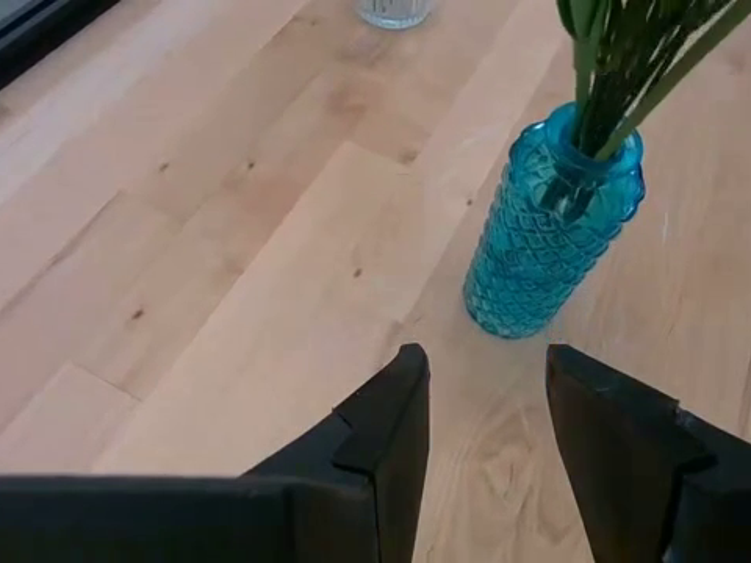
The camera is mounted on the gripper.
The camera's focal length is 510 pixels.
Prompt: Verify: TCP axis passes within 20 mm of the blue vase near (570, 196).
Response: no

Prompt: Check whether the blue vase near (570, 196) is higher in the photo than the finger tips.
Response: yes

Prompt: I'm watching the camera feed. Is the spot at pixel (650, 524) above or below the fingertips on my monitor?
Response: below

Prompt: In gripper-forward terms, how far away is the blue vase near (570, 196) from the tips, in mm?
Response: 88

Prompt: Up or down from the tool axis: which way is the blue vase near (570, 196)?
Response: up

